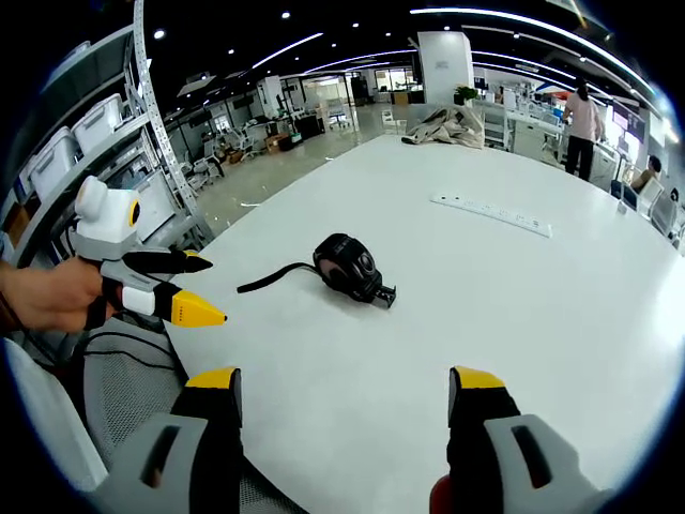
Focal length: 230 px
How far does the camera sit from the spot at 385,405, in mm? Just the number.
211
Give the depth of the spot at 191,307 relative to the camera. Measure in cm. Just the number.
15.4
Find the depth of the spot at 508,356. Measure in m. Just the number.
0.212
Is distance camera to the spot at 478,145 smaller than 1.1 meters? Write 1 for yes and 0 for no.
1
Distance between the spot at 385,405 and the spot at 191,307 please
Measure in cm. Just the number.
21.6
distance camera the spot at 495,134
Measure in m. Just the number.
2.010
